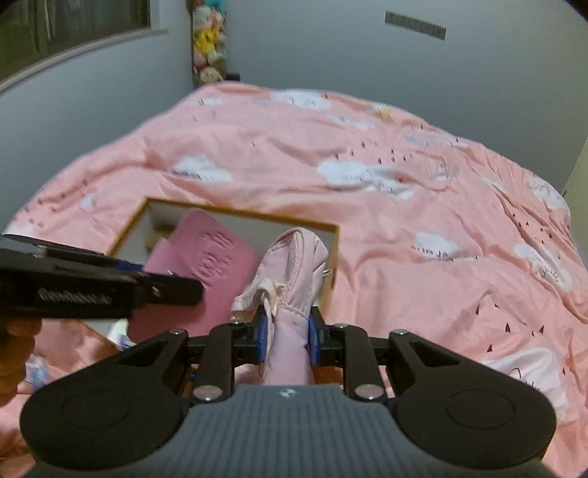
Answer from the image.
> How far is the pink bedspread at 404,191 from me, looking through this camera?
The camera is separated from the pink bedspread at 404,191 by 23.7 inches.
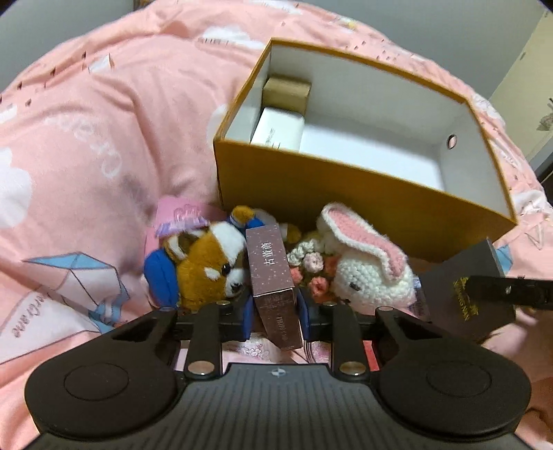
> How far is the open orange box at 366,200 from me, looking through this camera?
The camera is separated from the open orange box at 366,200 by 8.3 inches.
